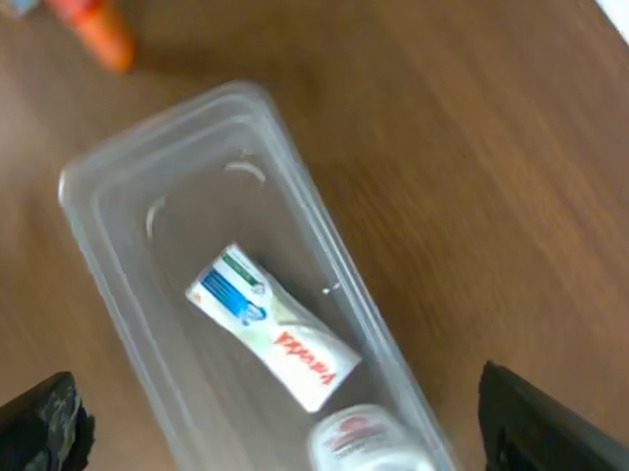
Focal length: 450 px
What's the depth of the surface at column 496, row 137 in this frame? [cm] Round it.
37
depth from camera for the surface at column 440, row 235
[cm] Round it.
36
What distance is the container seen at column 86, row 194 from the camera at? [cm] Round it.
33
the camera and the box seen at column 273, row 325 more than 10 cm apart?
yes
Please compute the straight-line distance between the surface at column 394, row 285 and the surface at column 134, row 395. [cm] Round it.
21
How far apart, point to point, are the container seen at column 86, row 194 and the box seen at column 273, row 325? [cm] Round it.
18
